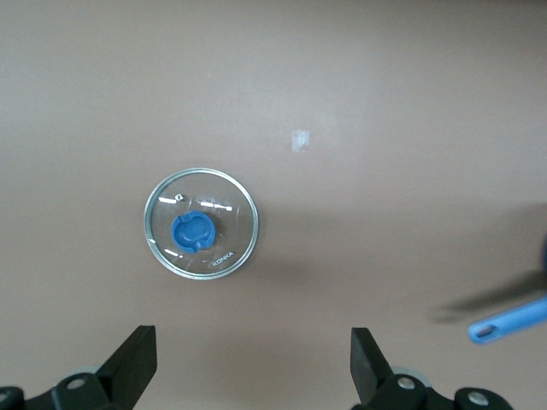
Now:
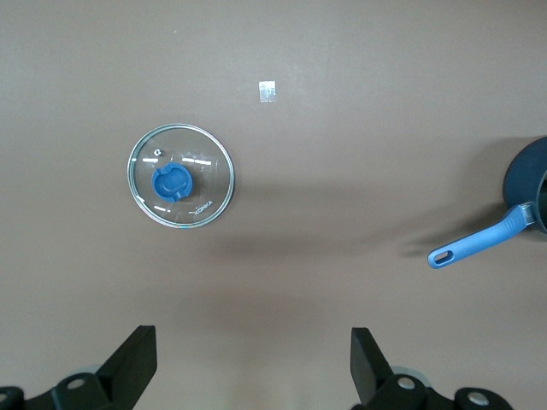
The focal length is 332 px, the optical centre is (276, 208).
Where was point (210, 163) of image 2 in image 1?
[231, 209]
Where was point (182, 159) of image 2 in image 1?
[203, 203]
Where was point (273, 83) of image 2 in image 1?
[306, 133]
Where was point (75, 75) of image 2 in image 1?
[100, 112]
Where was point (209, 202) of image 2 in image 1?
[230, 254]
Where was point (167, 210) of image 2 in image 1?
[180, 256]
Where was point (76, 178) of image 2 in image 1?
[88, 218]
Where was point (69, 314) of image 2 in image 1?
[61, 367]
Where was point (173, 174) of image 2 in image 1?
[194, 223]
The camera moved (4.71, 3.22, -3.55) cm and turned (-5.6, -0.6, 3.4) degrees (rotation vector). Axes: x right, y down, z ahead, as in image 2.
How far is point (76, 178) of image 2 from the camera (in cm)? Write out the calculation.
Match in image 1: (88, 218)
Lens distortion: small
With the camera's turn undone = (88, 218) rotated by (5.6, 0.6, -3.4) degrees = (92, 197)
Shift in y = 197 - 178 = 19 px
Pixels from centre = 197 - 208 = -11 px
Depth = (focal length * move down - pixels from centre * move ahead) / shift = (332 * 3.22 - (-11) * (-3.55)) / 19 = (1069.04 - 39.05) / 19 = 1029.99 / 19 = 54.2 cm
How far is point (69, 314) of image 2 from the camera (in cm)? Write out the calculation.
Match in image 1: (61, 367)
Lens distortion: small
With the camera's turn undone = (61, 367) rotated by (5.6, 0.6, -3.4) degrees = (83, 339)
Shift in y = 339 - 314 = 25 px
Pixels from centre = 339 - 208 = 131 px
Depth = (focal length * move down - pixels from centre * move ahead) / shift = (332 * 3.22 - 131 * (-3.55)) / 25 = (1069.04 - (-465.05)) / 25 = 1534.09 / 25 = 61.4 cm
